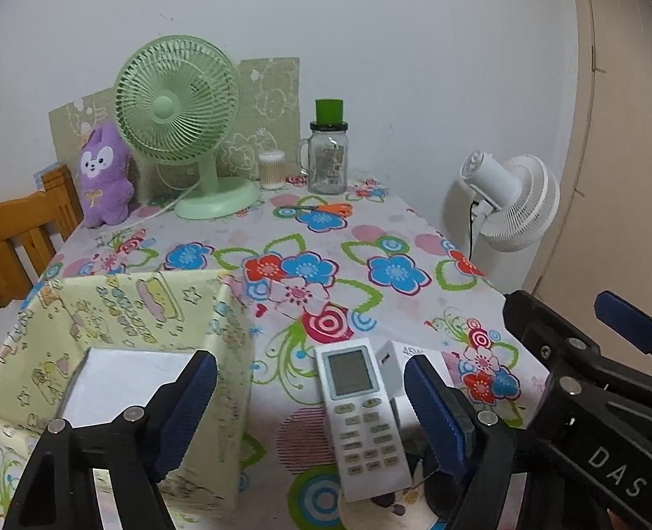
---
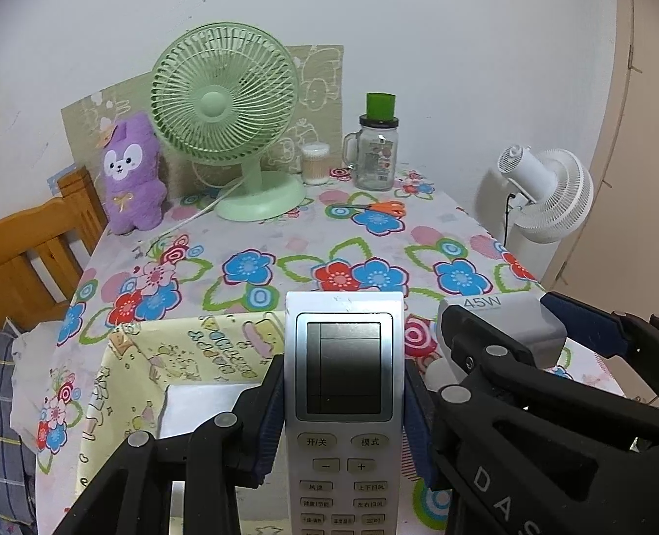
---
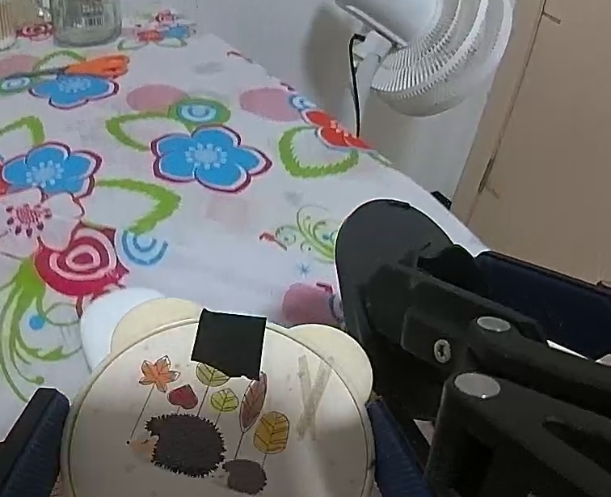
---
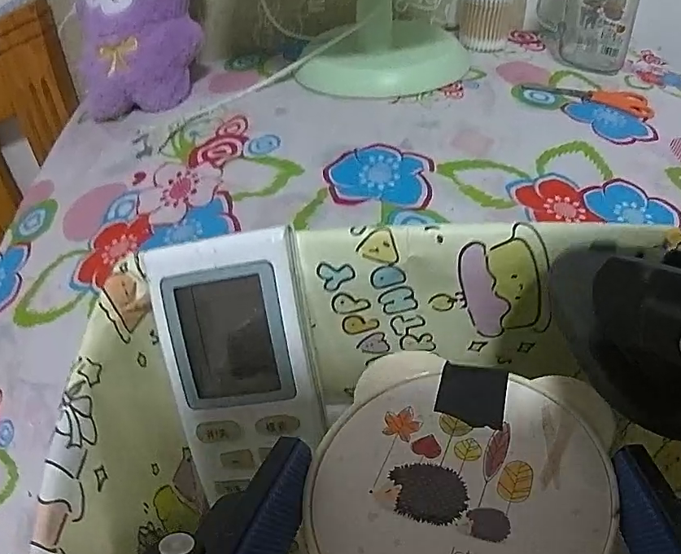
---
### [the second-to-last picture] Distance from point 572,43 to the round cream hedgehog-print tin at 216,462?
1.196 m

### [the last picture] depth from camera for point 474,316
0.165 m

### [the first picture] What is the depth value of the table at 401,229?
0.461 m

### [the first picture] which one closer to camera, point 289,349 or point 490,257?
point 289,349

